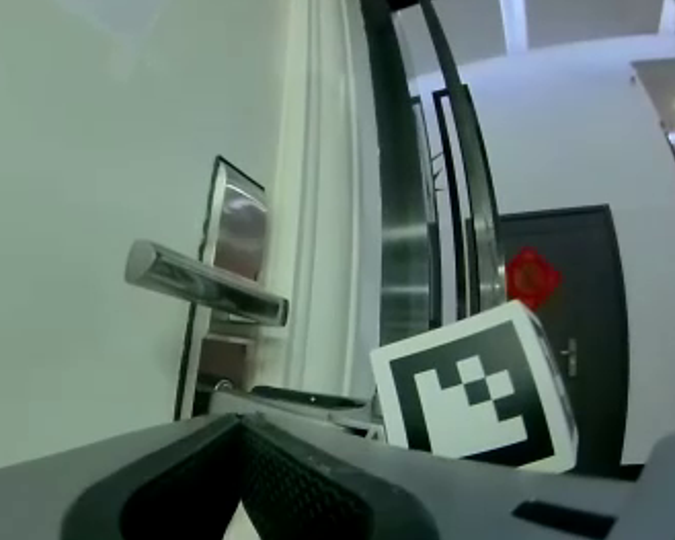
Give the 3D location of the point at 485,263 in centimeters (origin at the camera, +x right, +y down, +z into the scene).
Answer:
(25.1, -1.0, 53.9)

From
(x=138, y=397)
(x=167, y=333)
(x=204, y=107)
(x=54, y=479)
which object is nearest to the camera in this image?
(x=54, y=479)

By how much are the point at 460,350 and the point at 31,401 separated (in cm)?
20.8

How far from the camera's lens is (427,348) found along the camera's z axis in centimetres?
13.4

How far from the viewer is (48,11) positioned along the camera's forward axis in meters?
0.100

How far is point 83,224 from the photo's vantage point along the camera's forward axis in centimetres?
13.4

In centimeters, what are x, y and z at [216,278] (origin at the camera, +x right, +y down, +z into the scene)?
(-6.1, 0.4, 14.9)

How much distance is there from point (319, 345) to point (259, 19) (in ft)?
1.318

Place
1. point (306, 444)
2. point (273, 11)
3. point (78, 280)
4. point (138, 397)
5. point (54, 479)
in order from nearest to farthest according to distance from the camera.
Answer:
point (54, 479)
point (306, 444)
point (78, 280)
point (138, 397)
point (273, 11)

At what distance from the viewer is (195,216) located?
0.218 m

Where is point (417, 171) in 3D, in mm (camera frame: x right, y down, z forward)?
(163, -191, 624)

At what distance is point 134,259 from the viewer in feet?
0.374

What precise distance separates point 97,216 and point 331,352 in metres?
0.250

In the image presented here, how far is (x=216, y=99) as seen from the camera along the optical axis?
0.245 m

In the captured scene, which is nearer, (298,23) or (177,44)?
(177,44)

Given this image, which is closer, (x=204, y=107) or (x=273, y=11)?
(x=204, y=107)

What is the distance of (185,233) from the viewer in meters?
0.208

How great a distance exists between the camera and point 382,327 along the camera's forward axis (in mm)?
546

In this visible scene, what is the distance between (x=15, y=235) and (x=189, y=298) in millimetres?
100

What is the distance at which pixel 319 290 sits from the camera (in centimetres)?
31.6

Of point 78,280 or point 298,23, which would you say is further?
point 298,23

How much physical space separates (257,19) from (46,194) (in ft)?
1.156

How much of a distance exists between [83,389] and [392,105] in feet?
2.488
